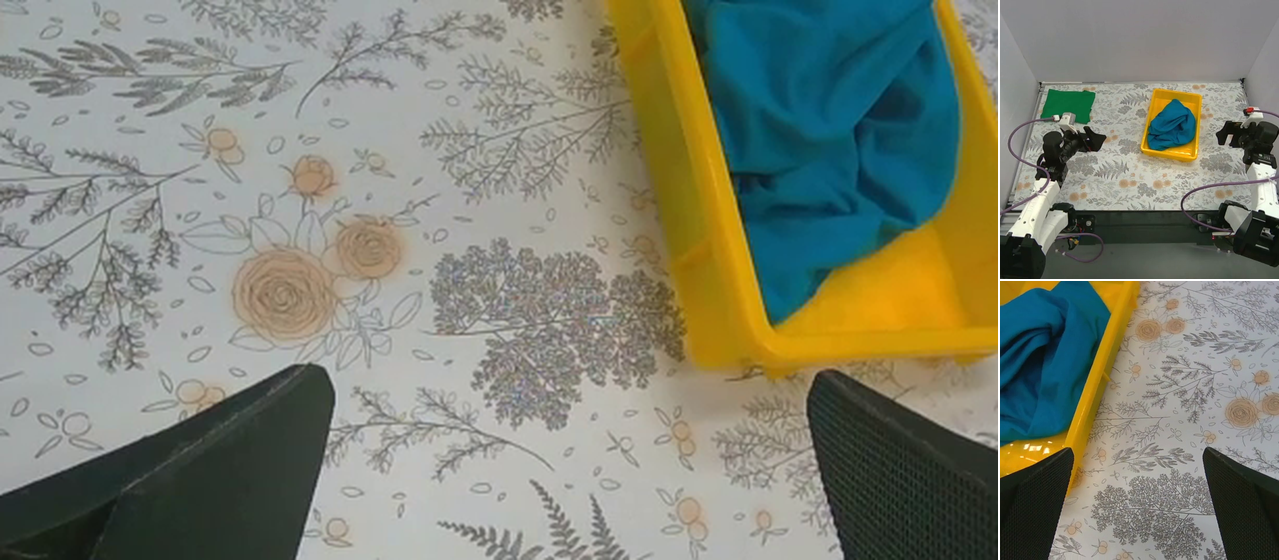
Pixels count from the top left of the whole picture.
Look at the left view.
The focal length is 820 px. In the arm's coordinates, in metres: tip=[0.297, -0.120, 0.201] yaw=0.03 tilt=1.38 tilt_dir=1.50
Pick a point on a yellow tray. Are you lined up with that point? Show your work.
Yellow tray: at (693, 217)
Going straight down, the gripper lands at: (332, 543)
Error right in the picture ≈ 0.142 m
Error up in the picture ≈ 0.158 m
Picture right, in the arm's axes = (cos(yaw), sin(yaw)) = (cos(0.03), sin(0.03)) = (1.000, 0.030)
Picture up, in the arm's axes = (-sin(yaw), cos(yaw)) = (-0.030, 1.000)
Move = error right × picture right + error up × picture up = 0.142 × (1.000, 0.030) + 0.158 × (-0.030, 1.000) = (0.137, 0.162) m
Target = tip + move = (0.297, -0.120) + (0.137, 0.162) = (0.434, 0.042) m
Distance to move = √(0.137² + 0.162²) = 0.212 m
Lined up (within 0.02 m)? 0.212 ≥ 0.02, so no
